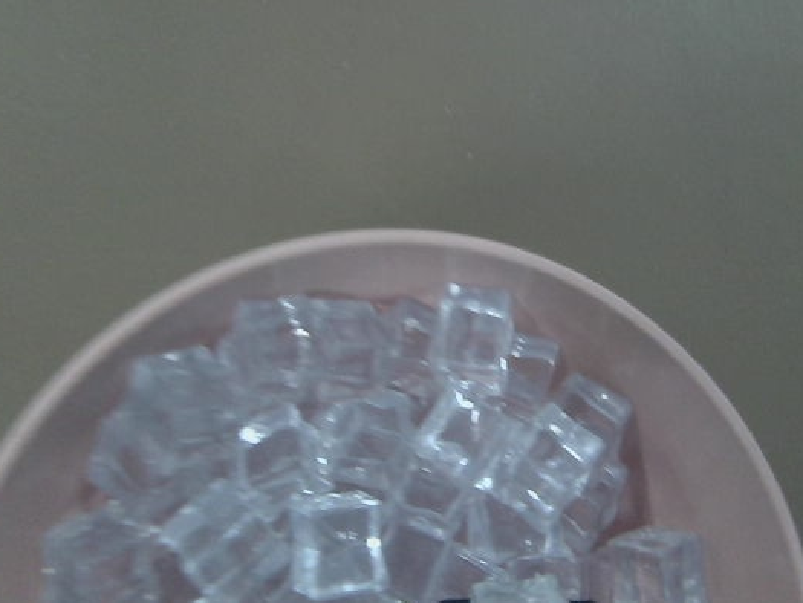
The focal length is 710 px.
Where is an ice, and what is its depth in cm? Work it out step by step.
Position in the image: (334, 525)
Endpoints: (332, 495), (341, 594)
Size in the image = √((341 - 332)² + (594 - 495)²) = 99 px
Actual size ≈ 2.6 cm
Depth = focal length · actual size / size in the image = 710 · 2.6 / 99 = 18.6 cm
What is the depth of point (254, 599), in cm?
19.1
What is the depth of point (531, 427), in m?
0.20
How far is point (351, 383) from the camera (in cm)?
20.1
